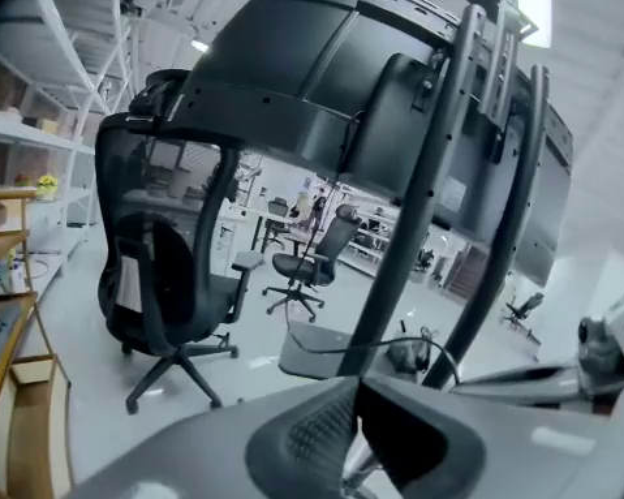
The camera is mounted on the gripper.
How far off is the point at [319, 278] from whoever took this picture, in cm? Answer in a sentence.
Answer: Relative to the camera, the point at [319, 278] sits at a depth of 169.4 cm.
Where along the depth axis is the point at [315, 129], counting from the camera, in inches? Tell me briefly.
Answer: The depth of the point at [315, 129] is 12.5 in.
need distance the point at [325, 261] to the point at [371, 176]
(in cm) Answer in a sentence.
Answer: The vector from the point at [325, 261] to the point at [371, 176] has a length of 131.1 cm.
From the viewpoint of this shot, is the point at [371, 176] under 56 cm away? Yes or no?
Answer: yes
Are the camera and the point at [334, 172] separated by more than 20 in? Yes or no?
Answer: no
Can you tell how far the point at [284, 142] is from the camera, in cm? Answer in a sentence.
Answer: Along the camera's viewing axis, the point at [284, 142] is 32.4 cm out.
